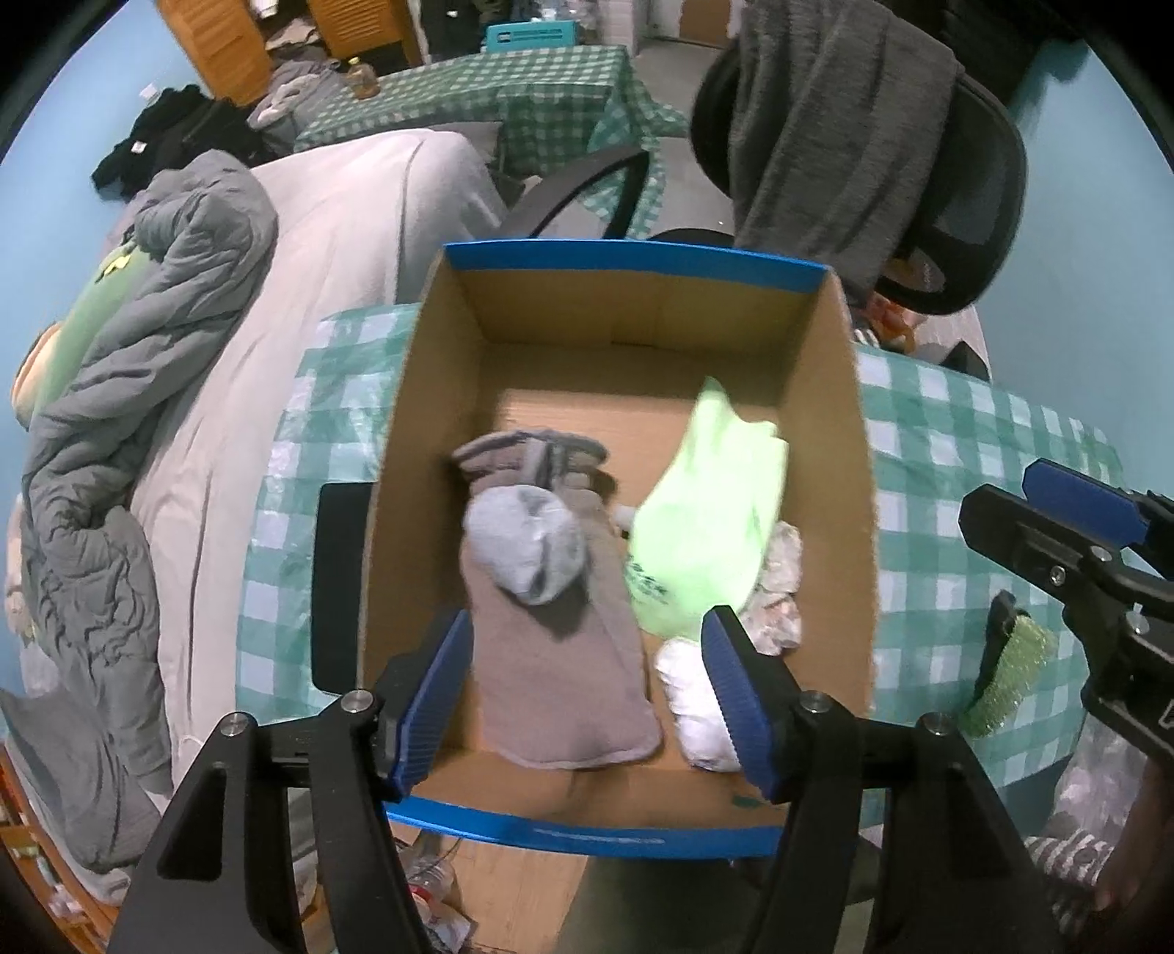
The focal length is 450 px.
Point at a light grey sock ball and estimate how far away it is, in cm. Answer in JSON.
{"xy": [529, 547], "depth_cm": 21.3}
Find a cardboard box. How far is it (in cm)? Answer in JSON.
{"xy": [632, 257], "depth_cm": 22.2}
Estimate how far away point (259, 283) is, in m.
0.69
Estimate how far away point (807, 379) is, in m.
0.25
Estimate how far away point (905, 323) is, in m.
0.72
